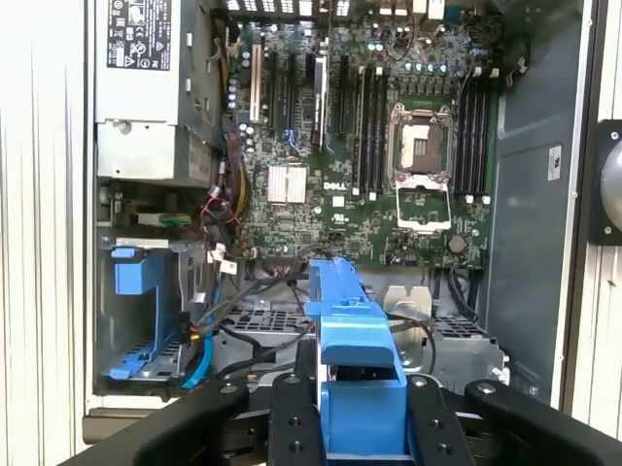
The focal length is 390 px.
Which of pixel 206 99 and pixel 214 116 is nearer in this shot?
pixel 206 99

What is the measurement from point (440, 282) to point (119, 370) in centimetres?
37.7

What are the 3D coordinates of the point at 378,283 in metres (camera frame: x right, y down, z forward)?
(0.085, 0.057, 0.485)

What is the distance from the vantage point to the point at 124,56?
12.10 inches

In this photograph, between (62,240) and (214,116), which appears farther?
(62,240)

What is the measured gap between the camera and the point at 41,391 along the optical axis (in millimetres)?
502

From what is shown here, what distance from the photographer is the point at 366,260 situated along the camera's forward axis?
47.5cm

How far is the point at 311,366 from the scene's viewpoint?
124 millimetres

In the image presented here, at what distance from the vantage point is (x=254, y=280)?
471 mm

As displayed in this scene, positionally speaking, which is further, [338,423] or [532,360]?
[532,360]

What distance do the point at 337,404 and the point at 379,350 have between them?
0.057ft

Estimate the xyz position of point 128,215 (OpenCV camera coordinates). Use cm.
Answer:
(-16.4, -2.1, 34.5)

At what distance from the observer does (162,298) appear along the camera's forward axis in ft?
1.25

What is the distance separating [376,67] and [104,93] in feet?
0.95

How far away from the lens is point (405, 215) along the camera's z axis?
470 millimetres

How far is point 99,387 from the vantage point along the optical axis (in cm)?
32.6

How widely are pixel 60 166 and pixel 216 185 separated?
0.693ft

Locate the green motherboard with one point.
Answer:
(389, 147)
